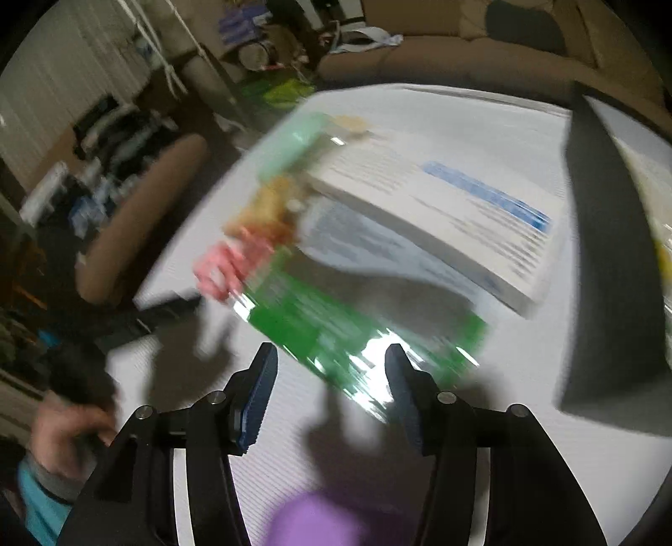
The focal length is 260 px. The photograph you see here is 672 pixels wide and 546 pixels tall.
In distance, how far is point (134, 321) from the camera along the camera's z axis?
0.15 metres

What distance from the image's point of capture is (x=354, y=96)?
0.42m

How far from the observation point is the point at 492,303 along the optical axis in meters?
0.17

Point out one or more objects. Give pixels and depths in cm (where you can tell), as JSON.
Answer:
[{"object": "purple container", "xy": [311, 521]}, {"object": "white box", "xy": [441, 223], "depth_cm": 18.6}]

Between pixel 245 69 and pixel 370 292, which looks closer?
pixel 370 292

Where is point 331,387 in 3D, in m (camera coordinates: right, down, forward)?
(0.001, 0.081, 0.183)

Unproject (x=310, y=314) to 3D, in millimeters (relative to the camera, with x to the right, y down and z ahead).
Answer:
(-17, 29, 215)

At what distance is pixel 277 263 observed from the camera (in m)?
0.26

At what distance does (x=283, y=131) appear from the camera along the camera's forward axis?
1.491ft

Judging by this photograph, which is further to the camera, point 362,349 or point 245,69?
point 245,69

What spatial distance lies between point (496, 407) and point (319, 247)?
203mm

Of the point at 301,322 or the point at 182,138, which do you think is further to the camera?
the point at 182,138

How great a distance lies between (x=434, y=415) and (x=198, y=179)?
38.91 inches

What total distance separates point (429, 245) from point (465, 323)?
68mm

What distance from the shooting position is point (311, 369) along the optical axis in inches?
7.59

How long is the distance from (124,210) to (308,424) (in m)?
0.87

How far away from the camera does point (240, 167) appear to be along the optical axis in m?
0.44

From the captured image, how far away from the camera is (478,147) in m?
0.25
